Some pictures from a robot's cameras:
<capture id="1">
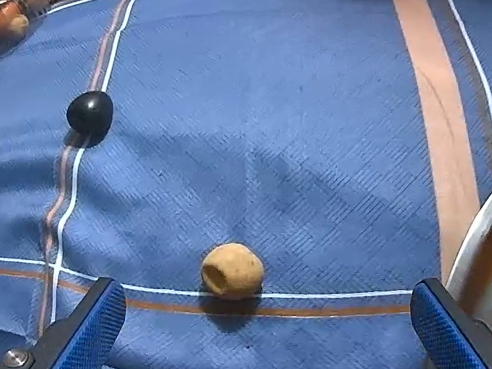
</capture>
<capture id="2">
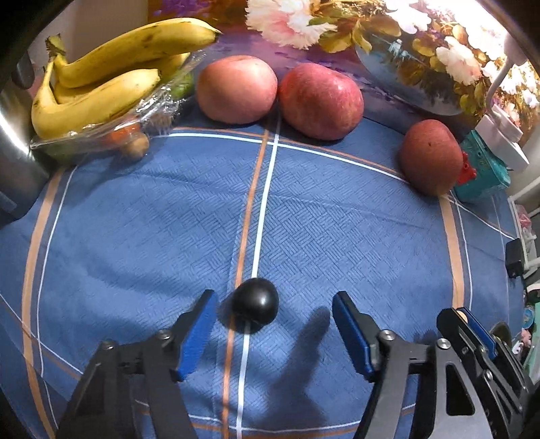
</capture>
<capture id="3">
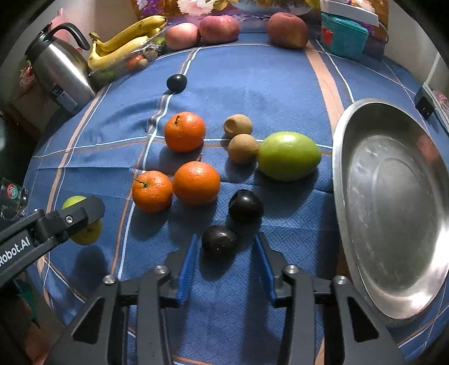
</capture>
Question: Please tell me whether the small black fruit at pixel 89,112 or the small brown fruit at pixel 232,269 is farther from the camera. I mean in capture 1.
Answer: The small black fruit, it's more distant.

